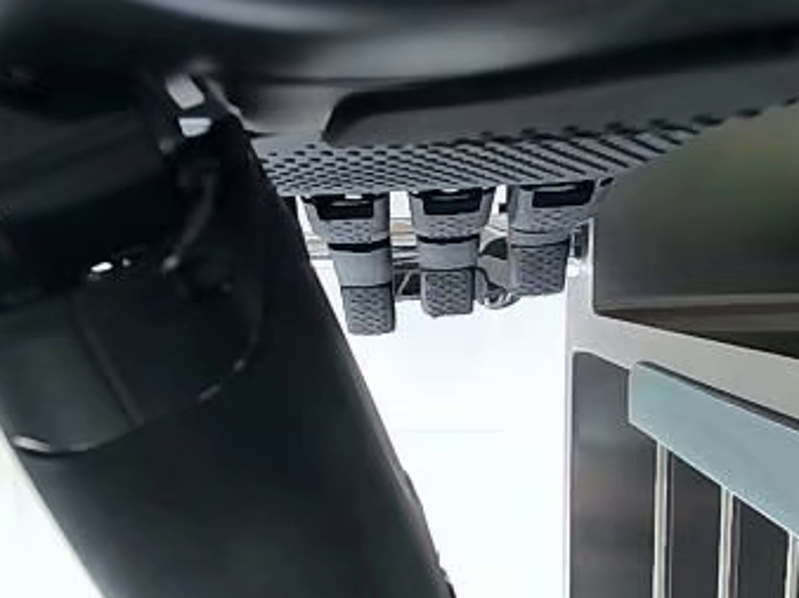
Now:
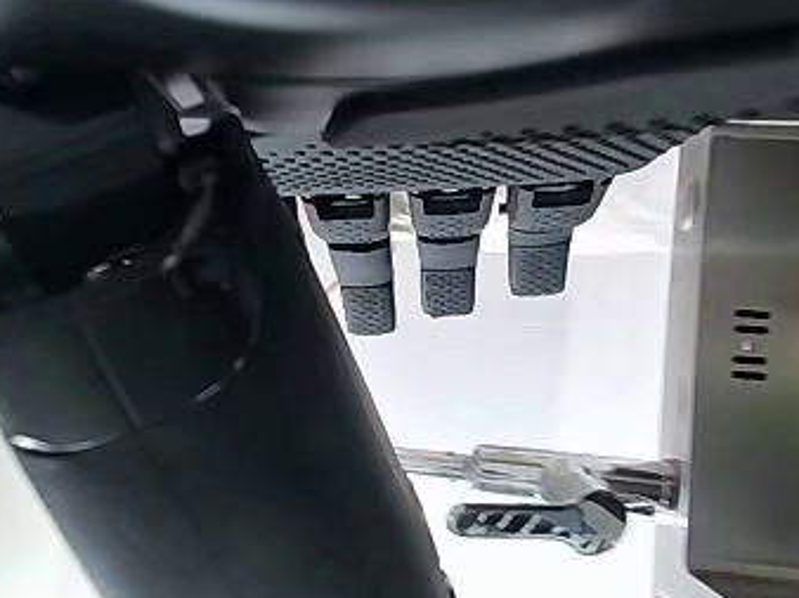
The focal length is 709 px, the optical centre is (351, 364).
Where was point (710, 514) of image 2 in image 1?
[621, 262]
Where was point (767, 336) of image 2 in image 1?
hidden
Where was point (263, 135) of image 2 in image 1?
on the gripper
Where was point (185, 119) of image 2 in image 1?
on the gripper
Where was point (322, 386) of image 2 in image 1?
on the gripper
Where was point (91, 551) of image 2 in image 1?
on the gripper
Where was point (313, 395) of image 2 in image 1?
on the gripper
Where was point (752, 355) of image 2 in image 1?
hidden
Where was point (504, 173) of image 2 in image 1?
on the gripper
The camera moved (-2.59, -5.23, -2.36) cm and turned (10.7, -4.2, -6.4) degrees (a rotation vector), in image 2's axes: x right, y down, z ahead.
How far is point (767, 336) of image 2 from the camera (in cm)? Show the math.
Match in image 1: hidden, so can't triangulate
Depth ~ 42.5 cm
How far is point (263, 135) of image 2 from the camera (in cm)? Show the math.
Match in image 1: it moves with the camera, so can't triangulate
Depth ~ 6.3 cm
